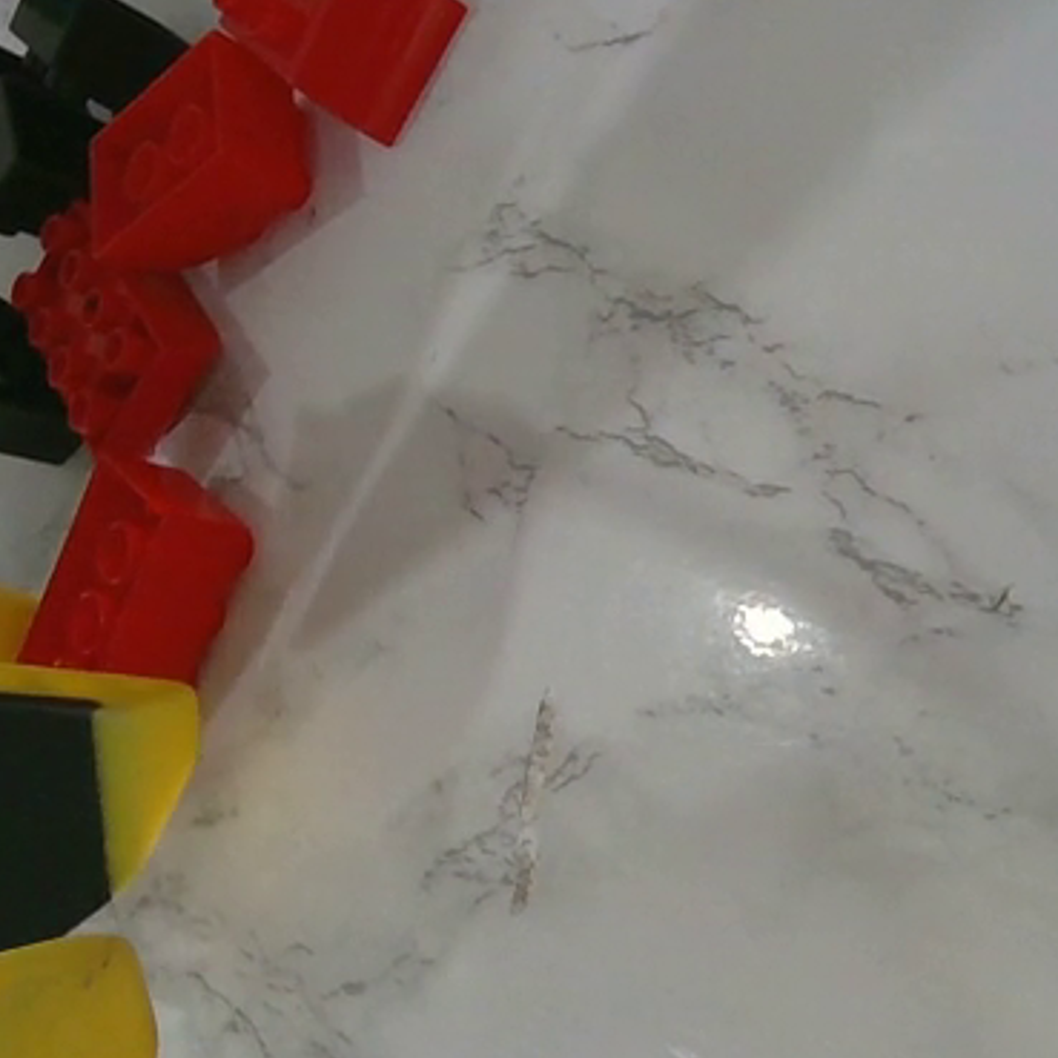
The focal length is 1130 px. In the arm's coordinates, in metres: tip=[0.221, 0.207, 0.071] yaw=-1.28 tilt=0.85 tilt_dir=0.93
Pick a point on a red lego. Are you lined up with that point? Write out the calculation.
Red lego: at (339, 15)
Spot straight below the gripper: (972, 940)
Gap right in the image ≈ -0.109 m
Gap up in the image ≈ 0.166 m
Image right, in the arm's axes = (cos(yaw), sin(yaw)) = (cos(-1.28), sin(-1.28)) = (0.287, -0.958)
Image up, in the arm's axes = (-sin(yaw), cos(yaw)) = (0.958, 0.287)
Move = gap right × image right + gap up × image up = -0.109 × (0.287, -0.958) + 0.166 × (0.958, 0.287) = (0.128, 0.152) m
New position = tip + move = (0.221, 0.207) + (0.128, 0.152) = (0.349, 0.359) m
Distance to move = √(0.128² + 0.152²) = 0.199 m
Lined up (within 0.02 m)? 0.199 ≥ 0.02, so no
